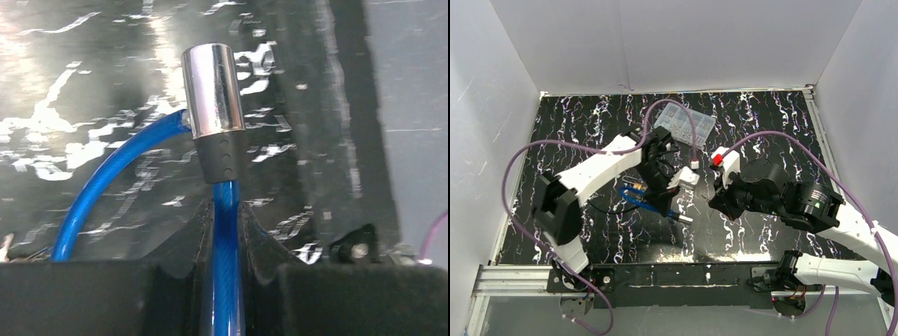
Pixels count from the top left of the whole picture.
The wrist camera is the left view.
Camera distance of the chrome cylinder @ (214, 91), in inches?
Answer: It's about 4.8 inches away.
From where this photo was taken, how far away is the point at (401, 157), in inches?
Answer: 14.6 inches from the camera.
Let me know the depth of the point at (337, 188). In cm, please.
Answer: 34.2 centimetres from the camera.
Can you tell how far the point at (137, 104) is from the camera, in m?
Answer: Approximately 0.245 metres.
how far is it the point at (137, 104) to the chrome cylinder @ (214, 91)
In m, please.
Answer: My estimate is 0.141 metres.
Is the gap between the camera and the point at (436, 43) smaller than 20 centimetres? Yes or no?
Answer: no
